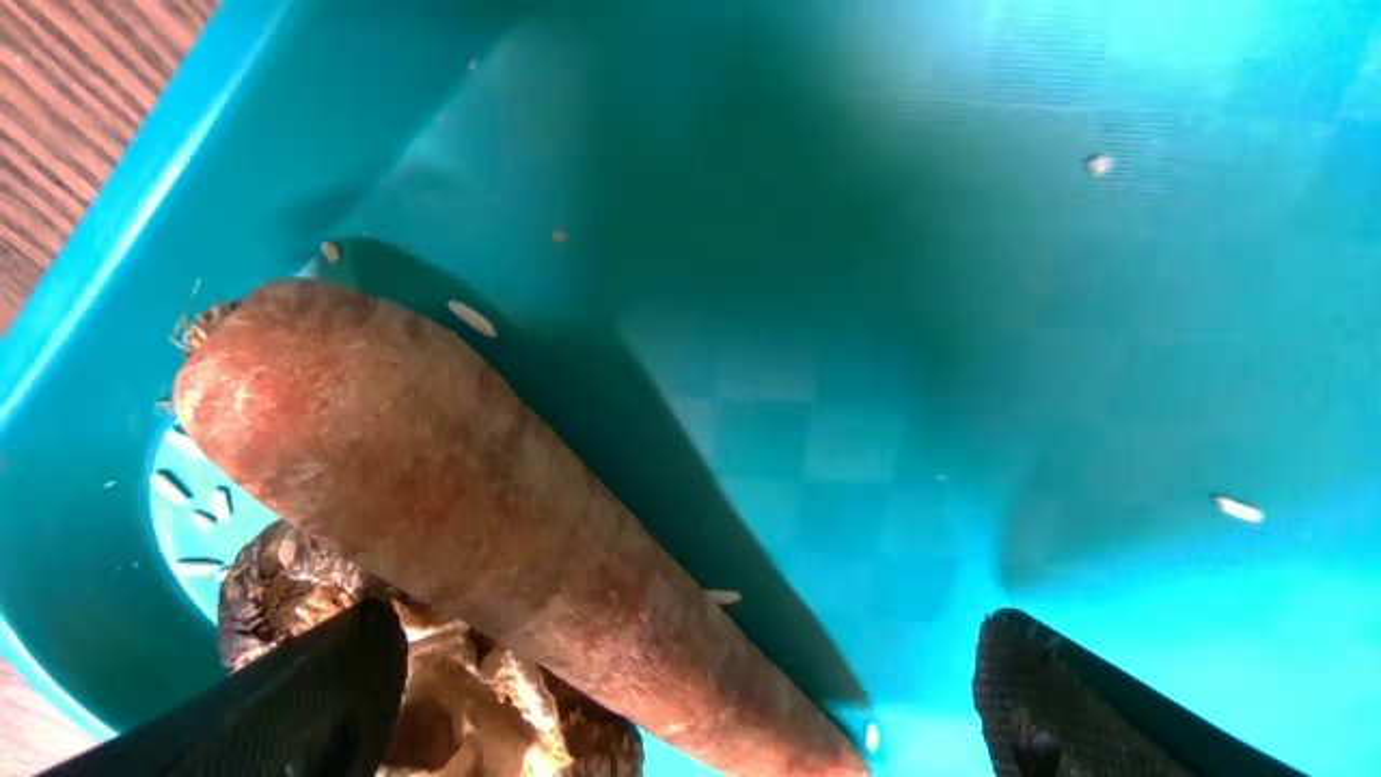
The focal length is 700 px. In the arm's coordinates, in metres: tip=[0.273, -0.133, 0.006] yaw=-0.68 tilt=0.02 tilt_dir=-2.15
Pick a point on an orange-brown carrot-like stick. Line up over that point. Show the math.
Orange-brown carrot-like stick: at (348, 409)
Where the gripper would land: (686, 638)
Gap right in the picture: about -0.033 m
Gap up in the picture: about 0.040 m
Picture right, in the arm's axes = (cos(yaw), sin(yaw)) = (cos(-0.68), sin(-0.68)) = (0.778, -0.629)
Picture up, in the arm's axes = (-sin(yaw), cos(yaw)) = (0.629, 0.778)
Move = gap right * picture right + gap up * picture up = -0.033 * (0.778, -0.629) + 0.040 * (0.629, 0.778) = (-0.001, 0.052) m
Goal = tip + move = (0.273, -0.133) + (-0.001, 0.052) = (0.272, -0.081) m
Distance to move = sqrt((-0.001)^2 + 0.052^2) = 0.052 m
Lined up to begin with (within 0.02 m)? 0.052 >= 0.02, so no
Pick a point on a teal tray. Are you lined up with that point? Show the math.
Teal tray: at (913, 266)
Where the gripper would land: (686, 638)
Gap right in the picture: about 0.026 m
Gap up in the picture: about 0.048 m
Picture right, in the arm's axes = (cos(yaw), sin(yaw)) = (cos(-0.68), sin(-0.68)) = (0.778, -0.629)
Picture up, in the arm's axes = (-sin(yaw), cos(yaw)) = (0.629, 0.778)
Move = gap right * picture right + gap up * picture up = 0.026 * (0.778, -0.629) + 0.048 * (0.629, 0.778) = (0.050, 0.021) m
Goal = tip + move = (0.273, -0.133) + (0.050, 0.021) = (0.323, -0.112) m
Distance to move = sqrt(0.050^2 + 0.021^2) = 0.054 m
Lined up (within 0.02 m)? 0.054 >= 0.02, so no
